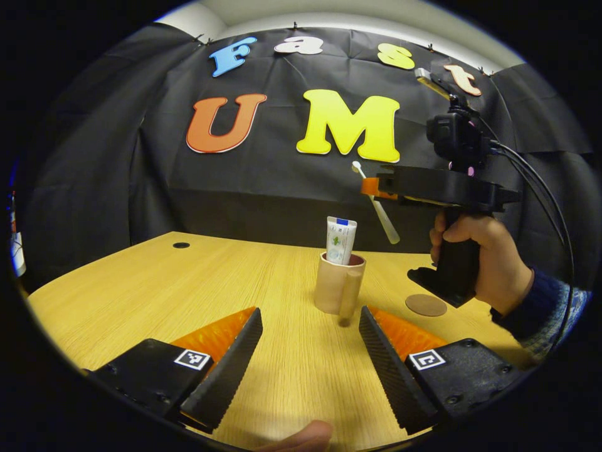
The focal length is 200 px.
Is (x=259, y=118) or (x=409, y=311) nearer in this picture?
(x=409, y=311)

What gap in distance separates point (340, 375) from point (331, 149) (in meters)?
0.635

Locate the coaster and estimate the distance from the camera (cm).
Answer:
(426, 306), 29.9 cm

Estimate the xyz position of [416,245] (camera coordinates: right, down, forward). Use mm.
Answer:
(419, 77, 639)

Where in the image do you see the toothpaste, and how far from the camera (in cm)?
(340, 240), 27.2 cm

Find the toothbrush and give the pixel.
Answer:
(376, 203)

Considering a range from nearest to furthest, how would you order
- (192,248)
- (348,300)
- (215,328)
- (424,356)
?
(424,356) → (215,328) → (348,300) → (192,248)

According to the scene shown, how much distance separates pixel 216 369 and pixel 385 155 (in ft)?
2.269

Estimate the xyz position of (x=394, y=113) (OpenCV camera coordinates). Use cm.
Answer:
(32.4, -46.5, 55.7)

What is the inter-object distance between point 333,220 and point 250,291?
0.197m

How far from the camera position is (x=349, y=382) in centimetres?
14.2

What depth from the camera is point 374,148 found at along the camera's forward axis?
1.890 feet

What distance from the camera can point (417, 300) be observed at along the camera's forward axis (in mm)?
321

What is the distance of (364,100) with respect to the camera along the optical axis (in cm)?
55.9

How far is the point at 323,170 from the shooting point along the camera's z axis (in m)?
0.596

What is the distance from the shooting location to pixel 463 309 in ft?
0.882

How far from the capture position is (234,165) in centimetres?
59.8

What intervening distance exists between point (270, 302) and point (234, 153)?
53.1cm

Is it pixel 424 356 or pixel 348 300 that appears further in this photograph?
pixel 348 300

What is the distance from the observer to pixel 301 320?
258 millimetres

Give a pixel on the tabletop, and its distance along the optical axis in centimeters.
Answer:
[167, 289], 27.6 centimeters

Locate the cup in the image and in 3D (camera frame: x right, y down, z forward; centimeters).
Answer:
[339,285], at (5.5, 9.7, 27.1)
